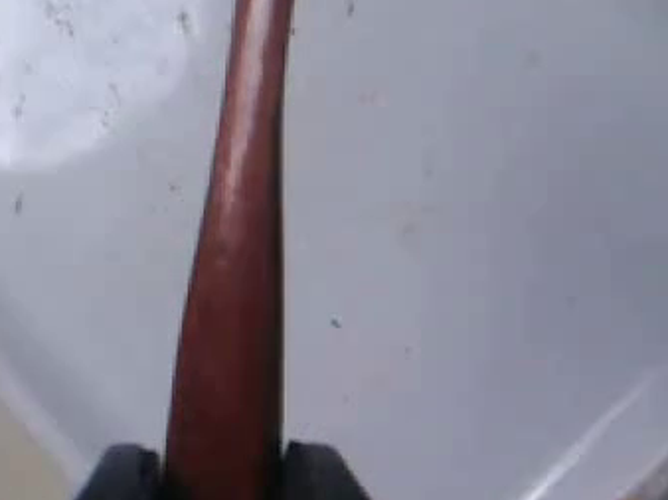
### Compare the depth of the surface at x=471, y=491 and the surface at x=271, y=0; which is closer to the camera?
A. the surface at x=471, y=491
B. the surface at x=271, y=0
B

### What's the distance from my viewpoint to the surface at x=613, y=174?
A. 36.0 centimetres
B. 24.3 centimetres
B

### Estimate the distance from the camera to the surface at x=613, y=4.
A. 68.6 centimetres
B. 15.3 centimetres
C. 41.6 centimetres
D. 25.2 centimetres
D

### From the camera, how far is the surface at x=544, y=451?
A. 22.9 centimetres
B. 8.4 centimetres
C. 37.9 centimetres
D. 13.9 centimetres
A

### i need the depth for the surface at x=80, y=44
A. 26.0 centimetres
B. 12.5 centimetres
A

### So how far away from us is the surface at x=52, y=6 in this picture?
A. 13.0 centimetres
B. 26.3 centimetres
B

